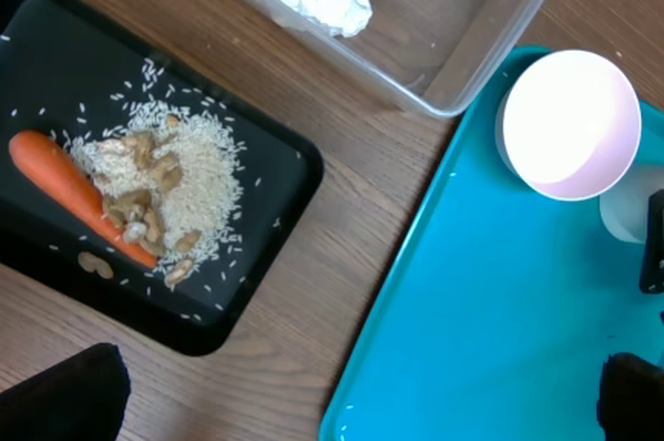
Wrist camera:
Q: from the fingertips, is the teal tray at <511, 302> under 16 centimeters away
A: No.
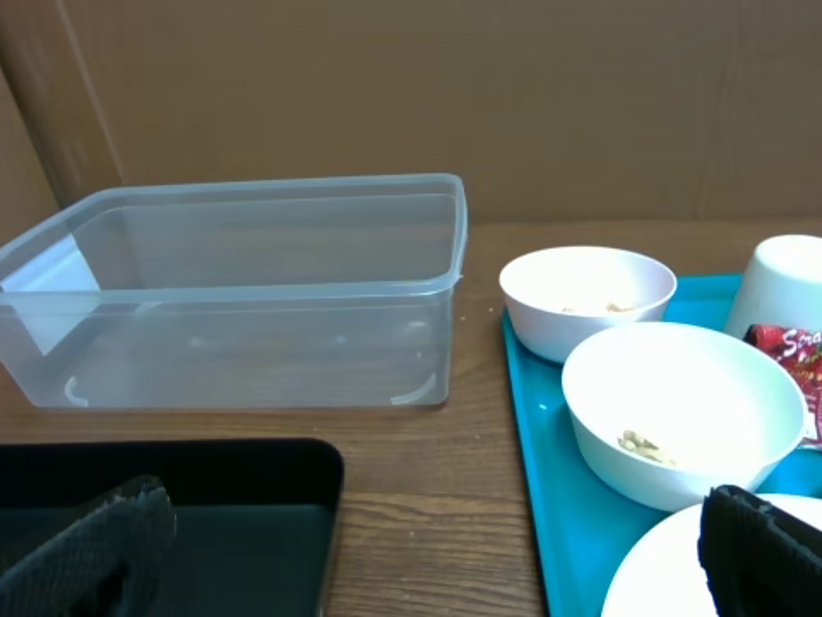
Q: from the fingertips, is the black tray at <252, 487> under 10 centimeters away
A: No.
